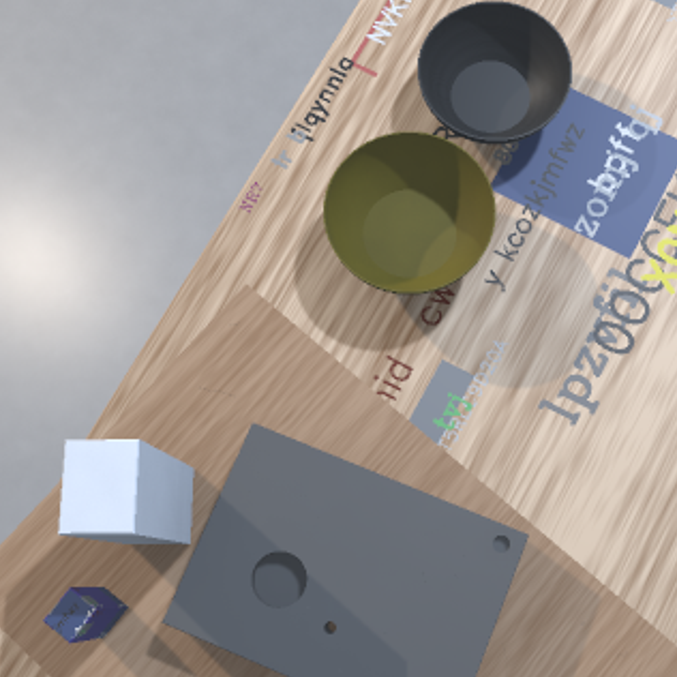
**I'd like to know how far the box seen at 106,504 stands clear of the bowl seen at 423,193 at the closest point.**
approx. 0.150 m

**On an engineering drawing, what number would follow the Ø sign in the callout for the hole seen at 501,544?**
approx. 0.010 m

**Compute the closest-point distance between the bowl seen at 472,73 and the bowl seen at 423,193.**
approx. 0.012 m

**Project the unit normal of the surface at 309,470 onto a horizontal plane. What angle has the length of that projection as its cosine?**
approx. 90 degrees

